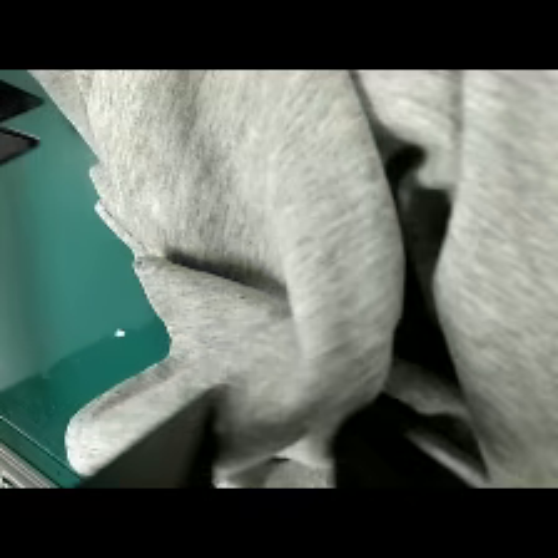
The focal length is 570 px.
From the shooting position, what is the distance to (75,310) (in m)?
0.387

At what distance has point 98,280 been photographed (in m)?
0.359

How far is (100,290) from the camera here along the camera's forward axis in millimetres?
361
